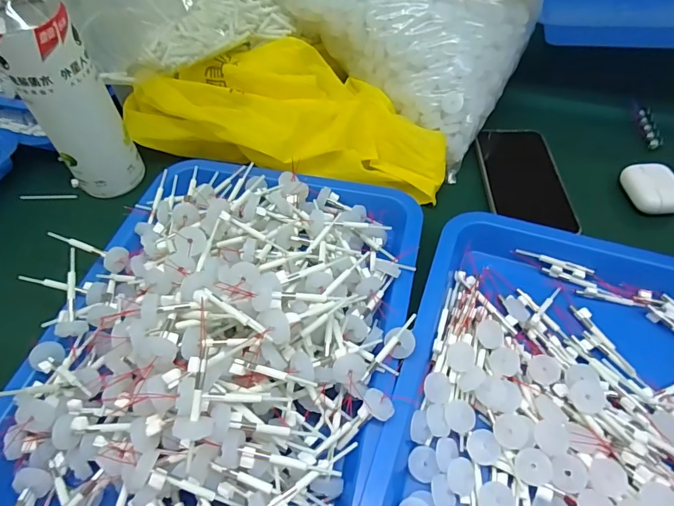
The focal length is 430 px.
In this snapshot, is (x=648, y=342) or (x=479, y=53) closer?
(x=648, y=342)

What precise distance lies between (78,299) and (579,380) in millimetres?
372

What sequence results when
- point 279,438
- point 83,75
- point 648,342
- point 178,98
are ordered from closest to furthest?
point 279,438
point 648,342
point 83,75
point 178,98

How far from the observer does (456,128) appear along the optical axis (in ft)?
1.464

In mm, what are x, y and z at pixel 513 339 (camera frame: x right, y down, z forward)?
(137, 67, 334)

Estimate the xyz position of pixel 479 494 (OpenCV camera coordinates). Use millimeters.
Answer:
(90, 152, 273)

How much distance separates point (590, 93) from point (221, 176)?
18.32 inches

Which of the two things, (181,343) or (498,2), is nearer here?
(181,343)

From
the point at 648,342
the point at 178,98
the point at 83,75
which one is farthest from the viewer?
the point at 178,98

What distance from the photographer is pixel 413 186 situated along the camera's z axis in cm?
43.1

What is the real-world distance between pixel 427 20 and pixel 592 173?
235 mm

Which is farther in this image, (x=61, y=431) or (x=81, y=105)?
(x=81, y=105)

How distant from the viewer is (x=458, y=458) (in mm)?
278

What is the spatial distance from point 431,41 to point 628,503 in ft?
1.314

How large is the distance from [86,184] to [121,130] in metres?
0.067

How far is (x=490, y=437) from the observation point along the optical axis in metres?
0.284

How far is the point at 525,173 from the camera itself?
602 mm

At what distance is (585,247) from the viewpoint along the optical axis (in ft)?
1.210

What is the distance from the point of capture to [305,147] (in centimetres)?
42.9

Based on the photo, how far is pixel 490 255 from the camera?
1.262 ft

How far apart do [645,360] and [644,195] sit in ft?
0.570

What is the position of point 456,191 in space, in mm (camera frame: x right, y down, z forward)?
(127, -65, 456)

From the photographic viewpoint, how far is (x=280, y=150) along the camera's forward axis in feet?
1.377
